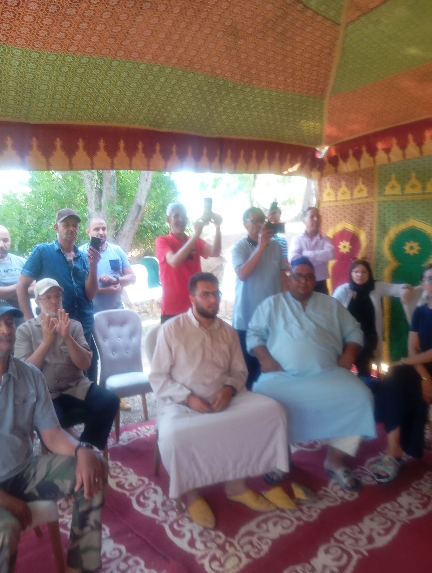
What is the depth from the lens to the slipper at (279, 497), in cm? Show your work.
Edges: (262, 492), (296, 507)
True size parallel to the image plane ~ 21.7 cm
Size in pixels = sqrt((296 - 262)**2 + (507 - 492)**2) = 37 px
Focal length ~ 460 px
Distance = focal length * true size / size in pixels = 460 * 21.7 / 37 = 269.8 cm
